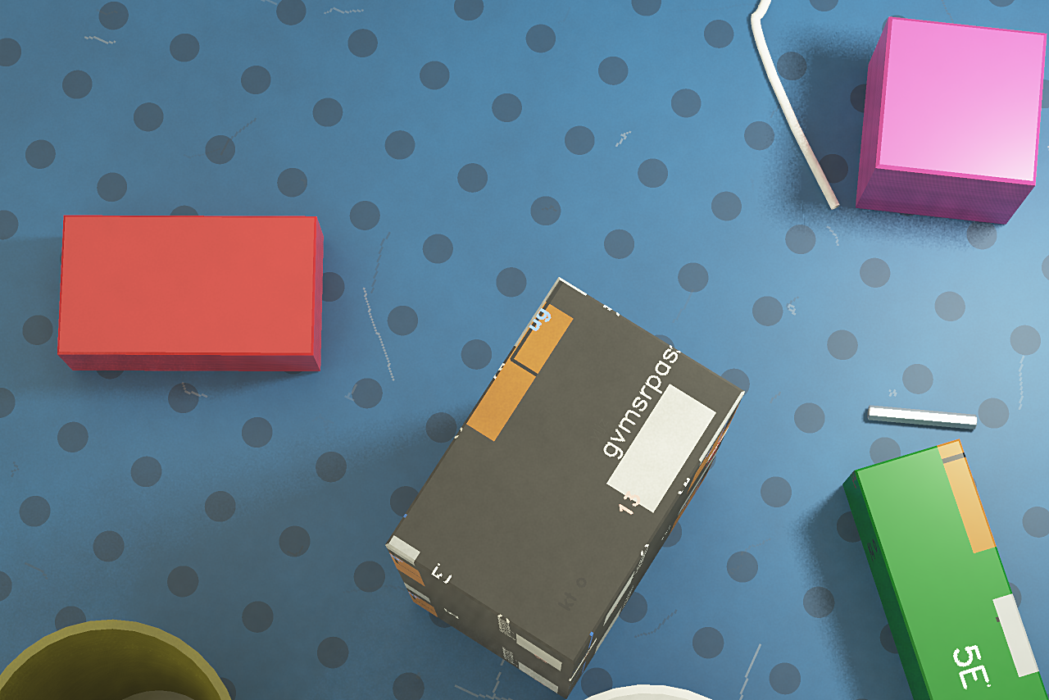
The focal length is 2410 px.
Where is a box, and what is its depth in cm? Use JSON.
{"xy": [191, 293], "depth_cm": 86.8}
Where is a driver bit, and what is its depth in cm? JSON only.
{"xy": [922, 417], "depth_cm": 88.4}
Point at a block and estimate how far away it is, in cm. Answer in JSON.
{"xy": [951, 120], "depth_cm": 85.3}
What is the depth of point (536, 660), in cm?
77.7
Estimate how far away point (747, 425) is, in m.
0.889
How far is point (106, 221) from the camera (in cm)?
87.3
